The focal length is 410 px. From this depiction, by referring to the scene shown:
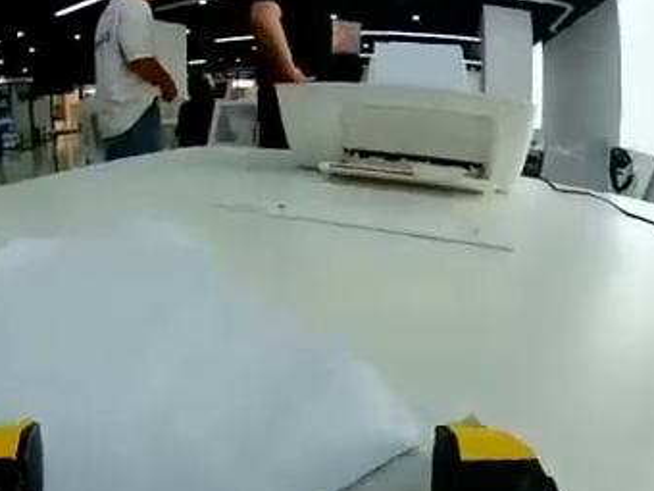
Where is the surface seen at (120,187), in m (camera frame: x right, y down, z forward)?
(-0.286, -0.083, 0.509)

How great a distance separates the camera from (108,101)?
1406 millimetres

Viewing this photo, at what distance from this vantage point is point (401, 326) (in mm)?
204

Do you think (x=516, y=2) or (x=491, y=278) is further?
(x=516, y=2)

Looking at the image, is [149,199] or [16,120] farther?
[16,120]

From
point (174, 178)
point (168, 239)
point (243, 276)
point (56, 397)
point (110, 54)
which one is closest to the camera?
point (56, 397)

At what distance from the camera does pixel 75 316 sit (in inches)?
7.09

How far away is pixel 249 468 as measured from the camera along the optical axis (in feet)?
0.36

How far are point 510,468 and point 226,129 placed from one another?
2770 millimetres

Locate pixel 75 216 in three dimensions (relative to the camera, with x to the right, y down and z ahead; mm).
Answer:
(-257, -31, 361)

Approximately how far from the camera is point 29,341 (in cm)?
15.1

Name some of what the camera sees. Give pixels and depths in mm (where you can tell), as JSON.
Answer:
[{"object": "white printer", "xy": [408, 131], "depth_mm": 637}, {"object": "white table", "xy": [581, 337]}]

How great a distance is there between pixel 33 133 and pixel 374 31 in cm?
484.4

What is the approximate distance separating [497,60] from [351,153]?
5.26m

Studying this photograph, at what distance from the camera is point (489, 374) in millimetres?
165

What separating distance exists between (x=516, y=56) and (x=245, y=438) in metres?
5.91

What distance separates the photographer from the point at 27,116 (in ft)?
12.62

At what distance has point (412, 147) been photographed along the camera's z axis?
0.65m
